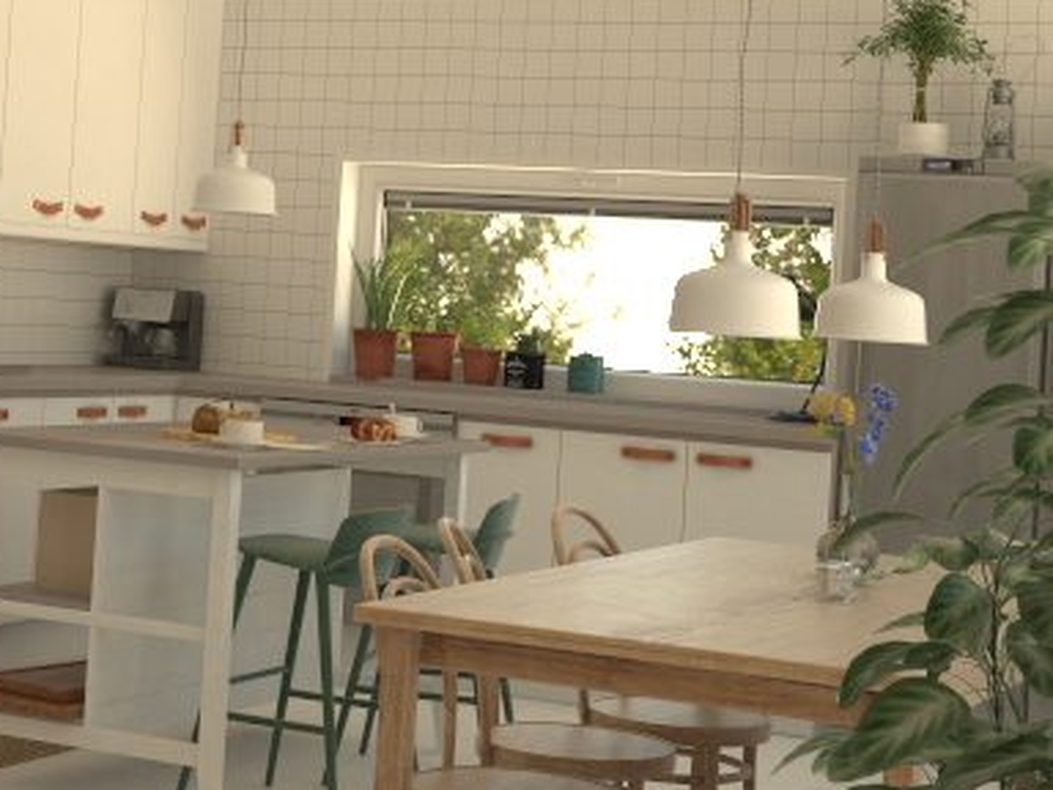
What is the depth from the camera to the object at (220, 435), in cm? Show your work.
Edge pixels: (161, 431), (294, 435)
Actual size across the view ≈ 33.5 cm
Size in the image = √((294 - 161)² + (435 - 431)²) = 133 px
Focal length ≈ 2430 px
Distance from the camera = focal length · actual size / size in the image = 2430 · 33.5 / 133 = 612.1 cm
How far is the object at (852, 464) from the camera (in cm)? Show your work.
Edge pixels: (875, 383), (852, 587)
Actual size across the view ≈ 39.4 cm
Size in the image = √((875 - 852)² + (587 - 383)²) = 205 px
Distance from the camera = focal length · actual size / size in the image = 2430 · 39.4 / 205 = 467.0 cm
